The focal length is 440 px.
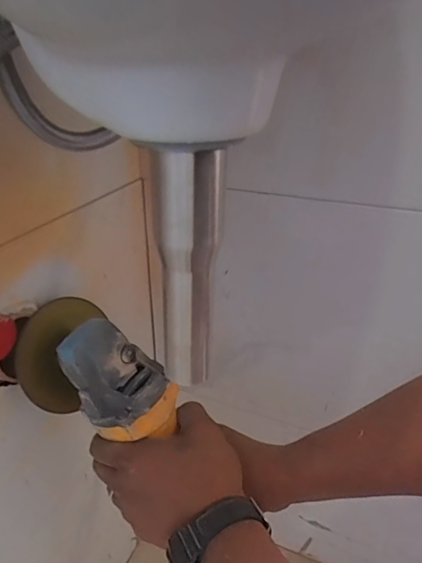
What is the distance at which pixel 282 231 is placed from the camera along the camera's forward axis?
0.472 meters

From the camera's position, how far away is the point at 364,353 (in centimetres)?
49.7

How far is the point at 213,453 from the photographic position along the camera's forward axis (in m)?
0.329

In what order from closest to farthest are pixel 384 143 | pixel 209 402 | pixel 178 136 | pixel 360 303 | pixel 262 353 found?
pixel 178 136
pixel 384 143
pixel 360 303
pixel 262 353
pixel 209 402

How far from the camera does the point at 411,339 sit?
473 millimetres

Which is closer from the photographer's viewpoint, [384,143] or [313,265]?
[384,143]

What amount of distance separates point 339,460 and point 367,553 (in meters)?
0.390

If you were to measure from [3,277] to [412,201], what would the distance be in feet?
1.237

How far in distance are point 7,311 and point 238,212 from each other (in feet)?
0.833

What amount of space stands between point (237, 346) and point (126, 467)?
246 millimetres

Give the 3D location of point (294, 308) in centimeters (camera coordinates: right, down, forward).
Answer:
(9.6, 3.2, 50.7)

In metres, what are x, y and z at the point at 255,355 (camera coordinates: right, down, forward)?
(0.055, 0.093, 0.543)

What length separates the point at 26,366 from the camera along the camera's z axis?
0.348 meters

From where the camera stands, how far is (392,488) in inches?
13.37

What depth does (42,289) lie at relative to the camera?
378 mm

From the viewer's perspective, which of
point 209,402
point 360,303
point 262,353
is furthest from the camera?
point 209,402

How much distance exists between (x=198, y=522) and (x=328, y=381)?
0.921 feet

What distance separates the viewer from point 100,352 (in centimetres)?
34.1

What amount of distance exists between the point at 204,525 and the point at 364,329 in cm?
29.0

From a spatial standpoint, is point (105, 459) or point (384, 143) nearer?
point (105, 459)

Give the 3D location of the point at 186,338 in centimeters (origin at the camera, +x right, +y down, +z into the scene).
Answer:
(-1.5, 3.4, 26.2)

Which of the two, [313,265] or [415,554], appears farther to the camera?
[415,554]

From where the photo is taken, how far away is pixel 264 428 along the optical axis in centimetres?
58.9
